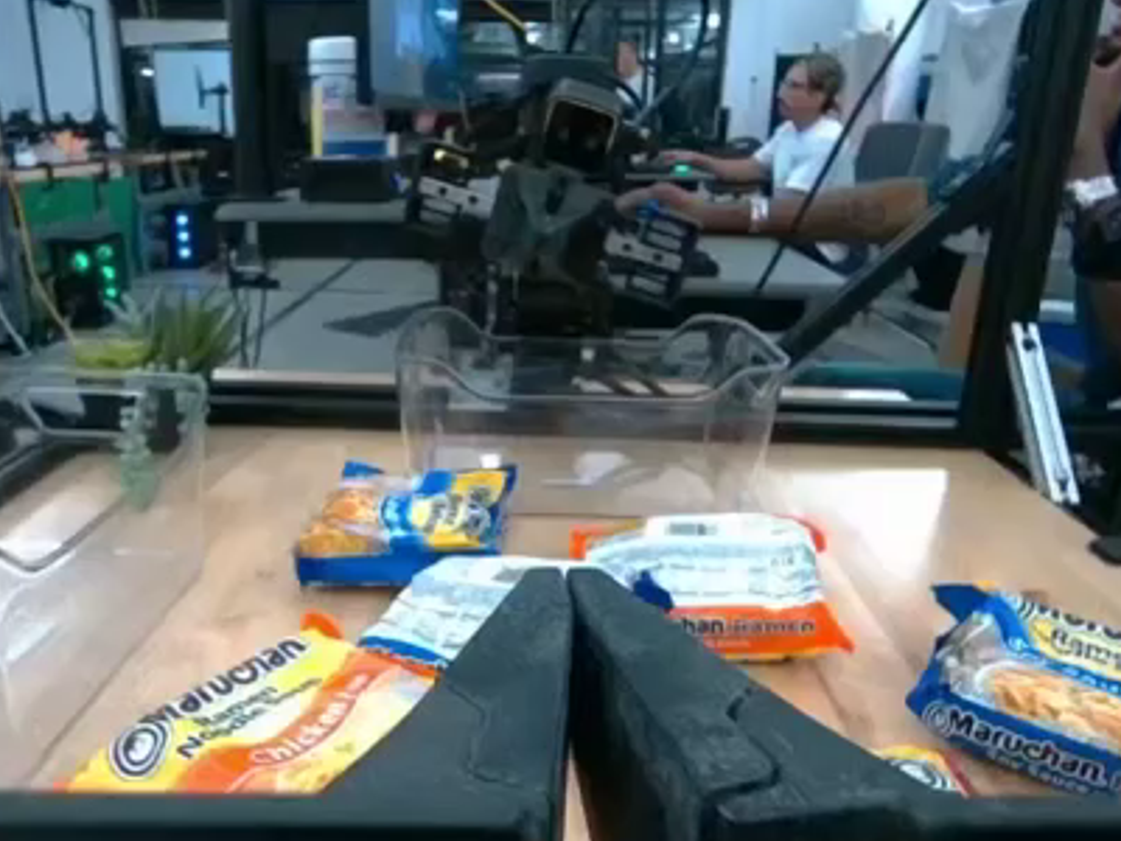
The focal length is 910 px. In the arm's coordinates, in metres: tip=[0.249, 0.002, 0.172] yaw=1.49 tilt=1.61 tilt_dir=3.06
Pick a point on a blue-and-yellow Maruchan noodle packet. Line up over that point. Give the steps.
Blue-and-yellow Maruchan noodle packet: pixel (1055, 693)
Going straight down, the gripper lands: below the picture
Gap right in the picture ≈ 0.215 m
Gap up in the picture ≈ 0.217 m
Picture right, in the arm's axes = (cos(yaw), sin(yaw)) = (cos(1.49), sin(1.49)) = (0.081, 0.997)
Picture up, in the arm's axes = (-sin(yaw), cos(yaw)) = (-0.997, 0.081)
Move = gap right * picture right + gap up * picture up = 0.215 * (0.081, 0.997) + 0.217 * (-0.997, 0.081) = (-0.199, 0.232) m
Target = tip + move = (0.249, 0.002) + (-0.199, 0.232) = (0.050, 0.234) m
Distance to move = sqrt((-0.199)^2 + 0.232^2) = 0.306 m
Already lined up (within 0.02 m)? 0.306 >= 0.02, so no
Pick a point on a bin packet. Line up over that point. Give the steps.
Bin packet: pixel (718, 567)
Going straight down, the gripper lands: below the picture
Gap right in the picture ≈ 0.104 m
Gap up in the picture ≈ 0.319 m
Picture right, in the arm's axes = (cos(yaw), sin(yaw)) = (cos(1.49), sin(1.49)) = (0.081, 0.997)
Picture up, in the arm's axes = (-sin(yaw), cos(yaw)) = (-0.997, 0.081)
Move = gap right * picture right + gap up * picture up = 0.104 * (0.081, 0.997) + 0.319 * (-0.997, 0.081) = (-0.310, 0.130) m
Target = tip + move = (0.249, 0.002) + (-0.310, 0.130) = (-0.061, 0.132) m
Distance to move = sqrt((-0.310)^2 + 0.130^2) = 0.336 m
Already lined up (within 0.02 m)? 0.336 >= 0.02, so no
